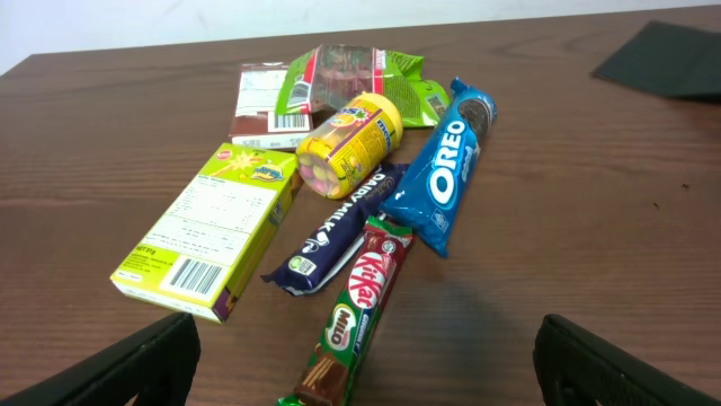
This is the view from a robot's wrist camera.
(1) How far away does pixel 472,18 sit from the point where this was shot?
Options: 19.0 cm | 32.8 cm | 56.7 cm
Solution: 56.7 cm
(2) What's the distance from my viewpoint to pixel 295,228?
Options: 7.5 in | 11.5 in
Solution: 11.5 in
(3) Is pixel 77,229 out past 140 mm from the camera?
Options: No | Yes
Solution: Yes
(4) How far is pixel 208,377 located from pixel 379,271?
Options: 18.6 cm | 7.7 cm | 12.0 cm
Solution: 12.0 cm
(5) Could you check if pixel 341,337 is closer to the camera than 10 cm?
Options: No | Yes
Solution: No
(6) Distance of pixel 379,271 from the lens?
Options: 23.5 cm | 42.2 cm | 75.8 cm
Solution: 23.5 cm
